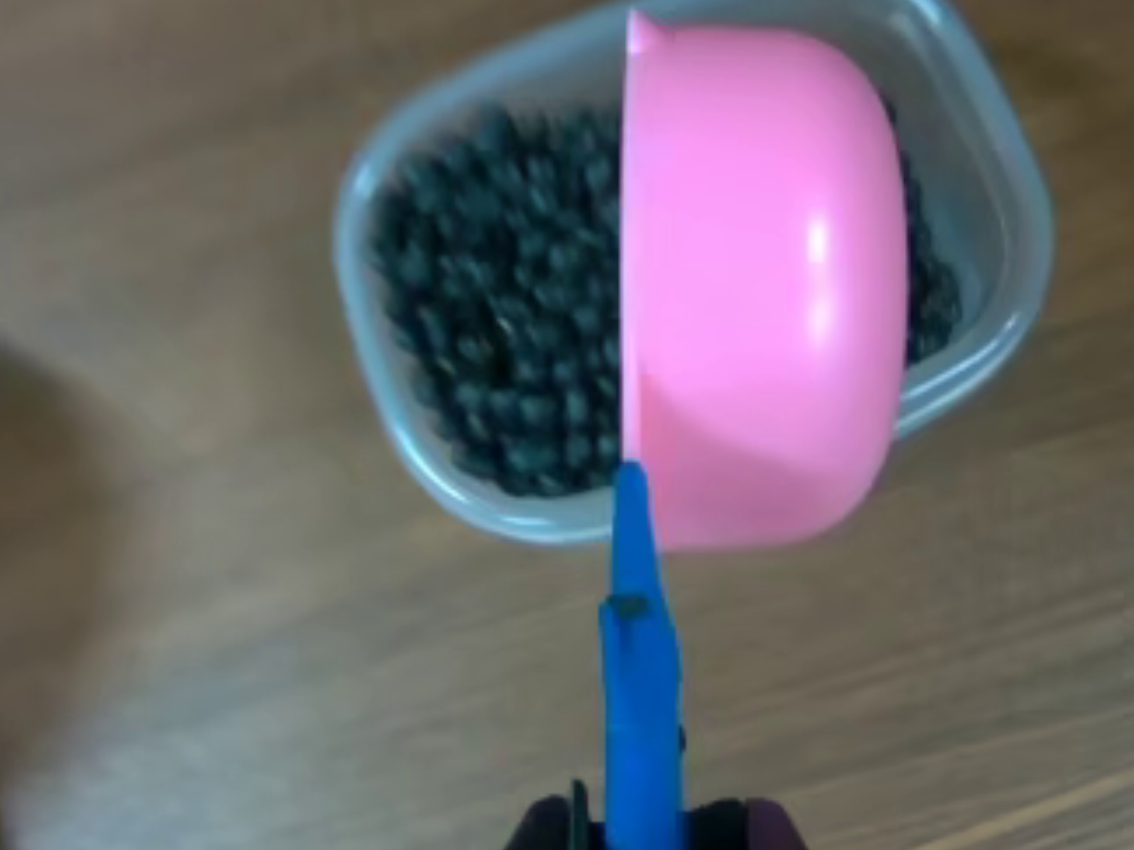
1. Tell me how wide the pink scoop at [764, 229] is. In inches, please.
1.4 inches
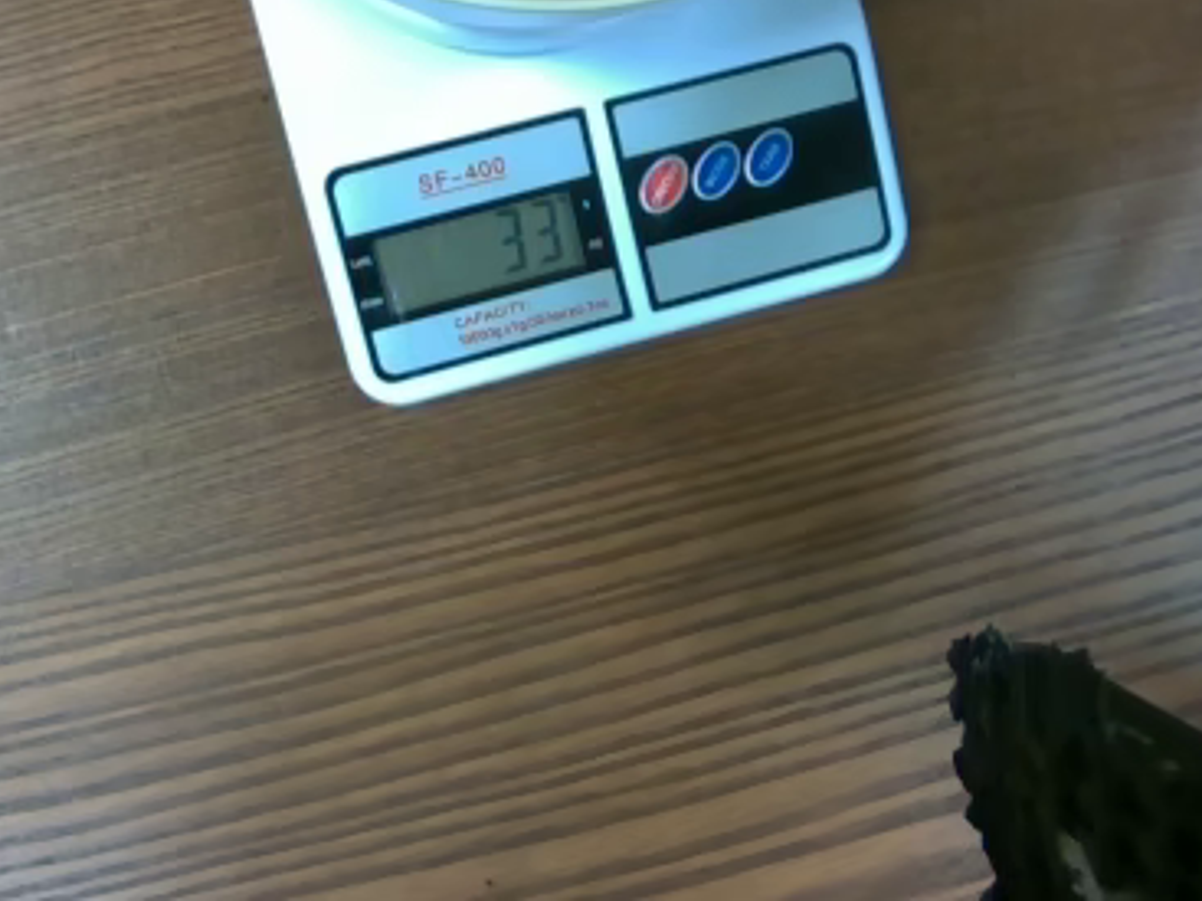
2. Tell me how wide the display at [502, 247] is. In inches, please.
0.8 inches
